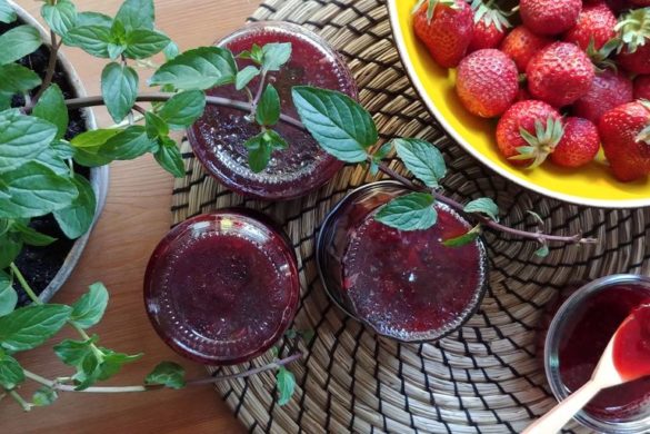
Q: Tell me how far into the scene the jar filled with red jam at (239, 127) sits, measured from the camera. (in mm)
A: 554 mm
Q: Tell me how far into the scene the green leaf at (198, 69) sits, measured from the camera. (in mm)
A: 468 mm
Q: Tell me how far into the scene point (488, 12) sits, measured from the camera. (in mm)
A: 561 mm
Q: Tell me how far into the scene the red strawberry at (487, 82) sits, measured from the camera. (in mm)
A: 544 mm
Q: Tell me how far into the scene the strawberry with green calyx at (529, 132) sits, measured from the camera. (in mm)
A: 541 mm
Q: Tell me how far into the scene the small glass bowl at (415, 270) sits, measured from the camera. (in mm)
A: 549 mm
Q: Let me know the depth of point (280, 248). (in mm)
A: 545 mm
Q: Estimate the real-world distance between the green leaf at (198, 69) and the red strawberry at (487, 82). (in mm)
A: 144 mm
